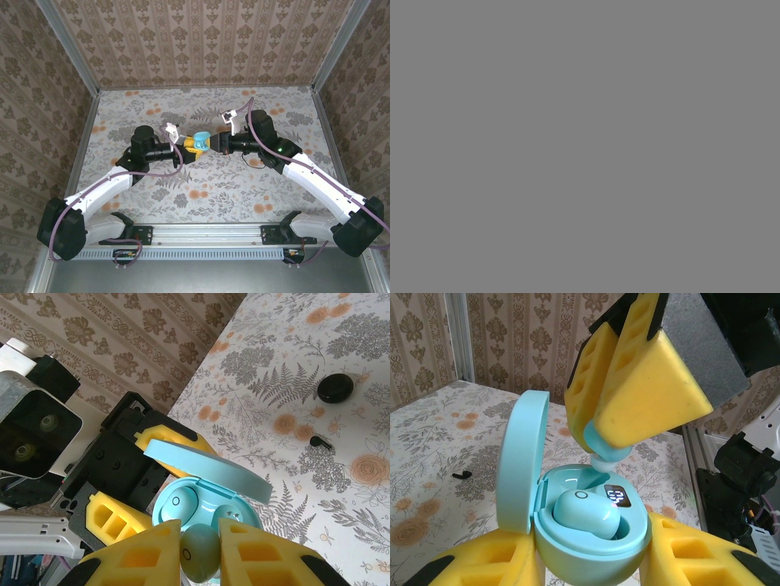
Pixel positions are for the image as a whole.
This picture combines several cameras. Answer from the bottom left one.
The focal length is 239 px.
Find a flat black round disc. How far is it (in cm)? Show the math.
Location: (335, 388)
Endpoints: (335, 373), (335, 403)
Span in pixels = 403 - 373 = 30 px
Real span ≈ 4.7 cm
Distance = focal length * real span / span in pixels = 239 * 4.7 / 30 = 37.4 cm
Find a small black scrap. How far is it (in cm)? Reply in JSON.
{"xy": [320, 442], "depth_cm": 35.2}
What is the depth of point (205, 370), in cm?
66.1
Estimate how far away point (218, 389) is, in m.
0.583
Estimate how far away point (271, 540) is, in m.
0.072
